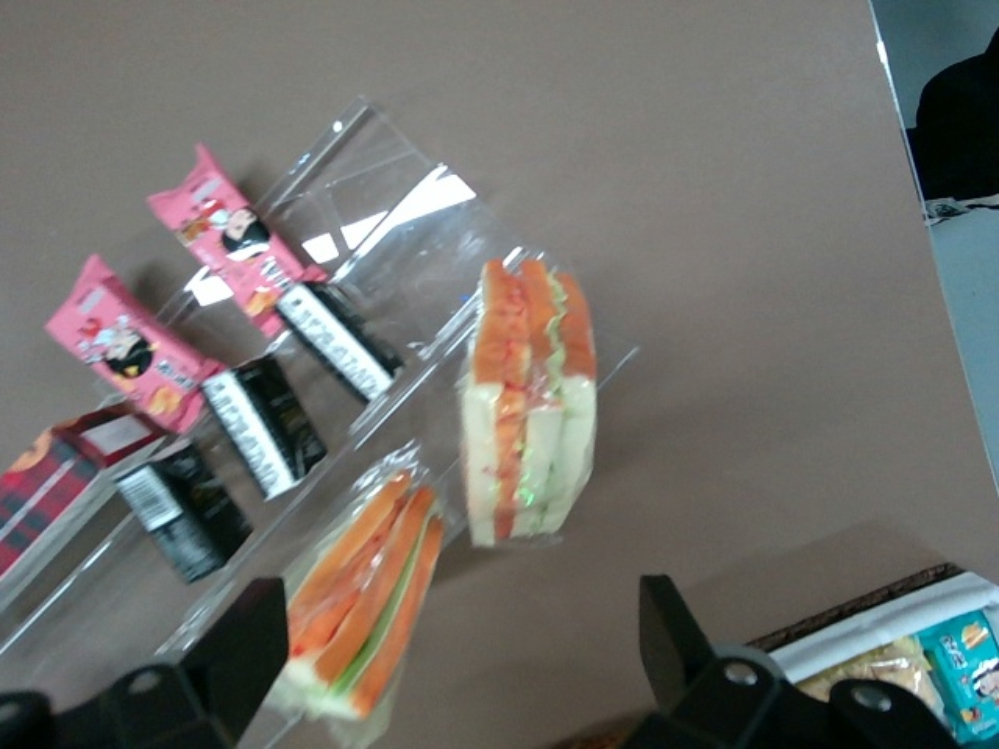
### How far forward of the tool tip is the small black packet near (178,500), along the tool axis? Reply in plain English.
173mm ahead.

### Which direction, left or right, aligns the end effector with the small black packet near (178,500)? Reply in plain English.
Left, no doubt.

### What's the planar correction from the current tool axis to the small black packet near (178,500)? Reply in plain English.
Shift 173mm to the left and 38mm down.

